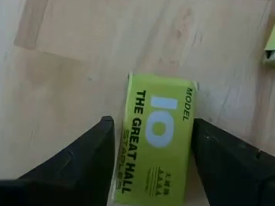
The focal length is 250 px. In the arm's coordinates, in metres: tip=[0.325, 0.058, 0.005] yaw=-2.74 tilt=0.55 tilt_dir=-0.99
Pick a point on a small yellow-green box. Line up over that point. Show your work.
Small yellow-green box: at (154, 140)
Going straight down, the gripper lands at: (154, 128)
Offset right in the image ≈ 0.000 m
Offset up in the image ≈ -0.005 m
Image right, in the arm's axes = (cos(yaw), sin(yaw)) = (cos(-2.74), sin(-2.74)) = (-0.920, -0.391)
Image up, in the arm's axes = (-sin(yaw), cos(yaw)) = (0.391, -0.920)
Move = offset right × image right + offset up × image up = 0.000 × (-0.920, -0.391) + (-0.005) × (0.391, -0.920) = (-0.002, 0.005) m
New position = tip + move = (0.325, 0.058) + (-0.002, 0.005) = (0.323, 0.063) m
Distance to move = √((-0.002)² + 0.005²) = 0.005 m
Already lined up (within 0.02 m)? 0.005 < 0.02, so yes
